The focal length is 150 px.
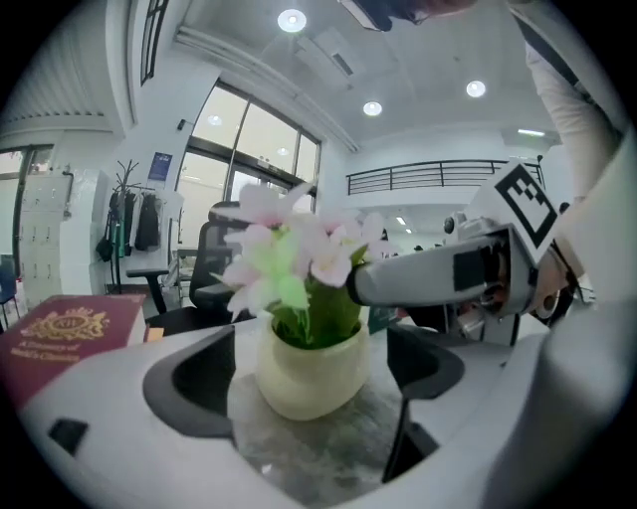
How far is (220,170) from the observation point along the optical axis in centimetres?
238.2

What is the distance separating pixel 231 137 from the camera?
2.341m

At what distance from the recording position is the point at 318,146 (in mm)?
4191

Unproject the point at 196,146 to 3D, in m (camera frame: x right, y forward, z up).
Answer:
(-2.133, 1.884, 1.911)

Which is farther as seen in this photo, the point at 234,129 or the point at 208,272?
the point at 234,129

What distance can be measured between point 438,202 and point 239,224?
443.4 cm

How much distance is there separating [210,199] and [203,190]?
0.210 metres

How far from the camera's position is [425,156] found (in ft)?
10.741

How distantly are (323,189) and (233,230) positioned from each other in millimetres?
3710

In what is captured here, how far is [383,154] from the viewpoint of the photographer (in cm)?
405.0

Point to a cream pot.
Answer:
[308,366]

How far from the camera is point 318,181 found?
4093mm

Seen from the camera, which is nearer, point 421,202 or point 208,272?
point 208,272

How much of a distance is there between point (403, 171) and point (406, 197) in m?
0.831

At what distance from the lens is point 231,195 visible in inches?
103.21

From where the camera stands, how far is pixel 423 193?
338.2 centimetres

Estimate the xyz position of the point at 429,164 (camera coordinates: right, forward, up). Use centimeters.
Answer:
(313.0, 321.6, 249.1)
